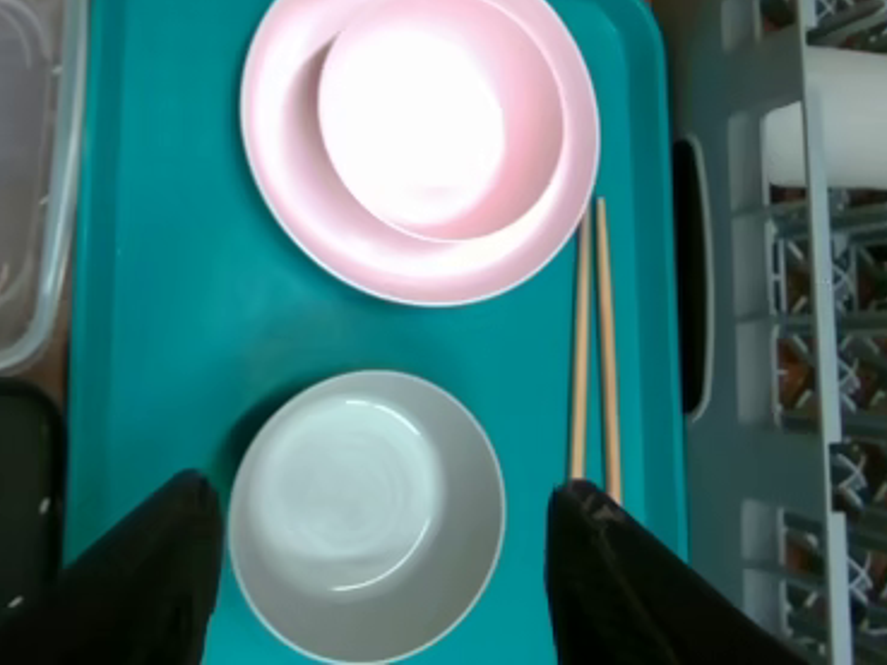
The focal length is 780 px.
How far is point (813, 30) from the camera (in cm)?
36.3
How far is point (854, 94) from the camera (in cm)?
36.2
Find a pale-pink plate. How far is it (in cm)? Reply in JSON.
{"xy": [402, 267], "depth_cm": 37.9}
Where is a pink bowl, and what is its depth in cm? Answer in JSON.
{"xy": [441, 90], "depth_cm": 40.0}
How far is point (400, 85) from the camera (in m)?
0.394
